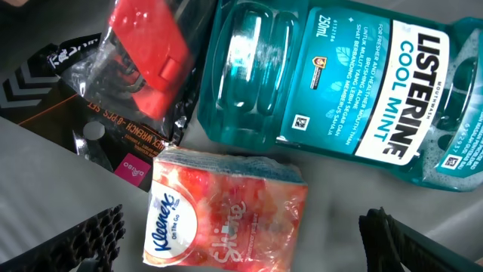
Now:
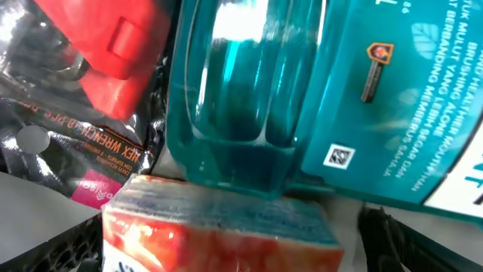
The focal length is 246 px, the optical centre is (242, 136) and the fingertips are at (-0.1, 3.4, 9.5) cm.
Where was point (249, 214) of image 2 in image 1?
[247, 167]
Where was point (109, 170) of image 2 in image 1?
[142, 155]
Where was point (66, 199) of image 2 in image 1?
[112, 173]
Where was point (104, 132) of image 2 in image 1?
[142, 128]
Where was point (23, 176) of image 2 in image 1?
[85, 155]
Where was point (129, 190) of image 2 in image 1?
[167, 152]
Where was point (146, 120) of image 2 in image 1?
[172, 121]
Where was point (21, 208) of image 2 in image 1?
[80, 179]
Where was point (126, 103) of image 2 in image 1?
[161, 108]
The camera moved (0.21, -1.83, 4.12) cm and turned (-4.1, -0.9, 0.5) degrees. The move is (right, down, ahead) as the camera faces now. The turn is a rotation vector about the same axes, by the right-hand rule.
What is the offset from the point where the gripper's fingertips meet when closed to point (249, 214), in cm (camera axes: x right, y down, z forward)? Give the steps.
Same point in image 1: (247, 167)
Lens distortion: small
With the camera's turn undone = (247, 167) rotated by (4.1, 0.9, -0.5) degrees = (251, 149)
Shift in y = 149 - 214 = -65 px
Pixels from centre = 149 - 136 = 13 px
Depth = (focal length × move down - pixels from centre × move ahead) / shift = (246 × (-1.83) - 13 × 4.12) / (-65) = (-450.18 - 53.56) / (-65) = -503.74 / (-65) = 7.7 cm
Right of the camera = (x - centre x) × depth / focal length = (249 - 242) × 7.7 / 246 = 0.2 cm
Down from the camera = (y - centre y) × depth / focal length = (214 - 136) × 7.7 / 246 = 2.4 cm
Offset = (right, down, depth) - fingertips = (0.2, 2.4, 7.7) - (-0.1, 3.4, 9.5) = (0.3, -1.0, -1.8) cm
Between the fingers? maybe
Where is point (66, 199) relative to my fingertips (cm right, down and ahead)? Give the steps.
Same point in image 1: (112, 173)
Lens distortion: small
With the camera's turn undone = (112, 173) rotated by (4.1, 0.9, -0.5) degrees = (118, 156)
Shift in x = 118 - 66 = 52 px
Pixels from centre = 118 - 242 = -124 px
Depth = (focal length × move right - pixels from centre × move ahead) / shift = (246 × 0.21 - (-124) × 4.12) / 52 = (51.66 - (-510.88)) / 52 = 562.54 / 52 = 10.8 cm
Right of the camera = (x - centre x) × depth / focal length = (66 - 242) × 10.8 / 246 = -7.7 cm
Down from the camera = (y - centre y) × depth / focal length = (199 - 136) × 10.8 / 246 = 2.8 cm
Offset = (right, down, depth) - fingertips = (-7.7, 2.8, 10.8) - (-0.1, 3.4, 9.5) = (-7.6, -0.6, 1.3) cm
Between the fingers? no
